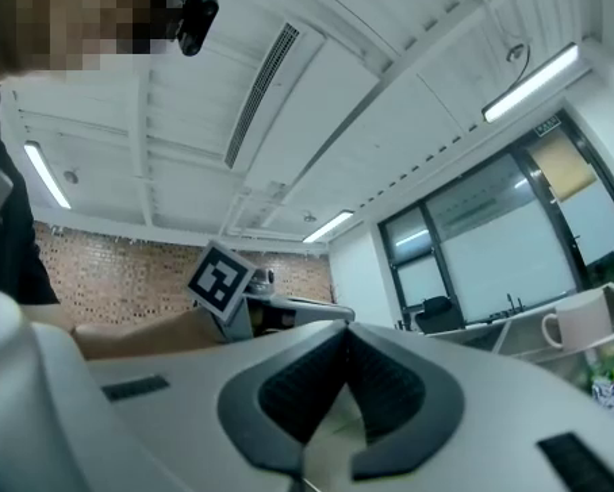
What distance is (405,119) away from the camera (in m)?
1.818

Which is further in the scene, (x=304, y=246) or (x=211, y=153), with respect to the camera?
(x=304, y=246)

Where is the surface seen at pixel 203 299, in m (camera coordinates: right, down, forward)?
(-0.112, 0.058, 0.217)

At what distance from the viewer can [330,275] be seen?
171.06 inches

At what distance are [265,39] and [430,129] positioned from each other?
80.72 inches

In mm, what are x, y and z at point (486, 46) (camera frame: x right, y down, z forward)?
(1567, -1829, 867)

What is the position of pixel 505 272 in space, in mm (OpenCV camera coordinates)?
(2496, 439, 1887)

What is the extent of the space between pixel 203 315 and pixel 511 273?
3.118 m

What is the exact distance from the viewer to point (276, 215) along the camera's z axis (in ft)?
11.664

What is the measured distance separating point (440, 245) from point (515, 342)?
2922 mm

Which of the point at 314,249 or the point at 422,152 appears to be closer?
the point at 422,152

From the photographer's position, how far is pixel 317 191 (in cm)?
303.2

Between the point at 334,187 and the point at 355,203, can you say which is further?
the point at 355,203

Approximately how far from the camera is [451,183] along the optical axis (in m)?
2.545

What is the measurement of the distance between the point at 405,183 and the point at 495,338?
302.5cm

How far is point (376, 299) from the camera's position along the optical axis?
3260mm

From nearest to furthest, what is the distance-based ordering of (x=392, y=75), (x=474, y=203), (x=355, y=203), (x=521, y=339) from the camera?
(x=521, y=339)
(x=392, y=75)
(x=474, y=203)
(x=355, y=203)

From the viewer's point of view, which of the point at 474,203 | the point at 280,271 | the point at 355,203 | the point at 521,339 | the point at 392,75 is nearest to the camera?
the point at 521,339

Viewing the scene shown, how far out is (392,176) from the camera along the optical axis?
2.811m

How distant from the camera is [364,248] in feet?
11.617

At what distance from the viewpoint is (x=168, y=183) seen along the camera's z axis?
8.263 feet

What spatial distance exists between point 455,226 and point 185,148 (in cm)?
368.5

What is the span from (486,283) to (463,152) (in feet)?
6.068
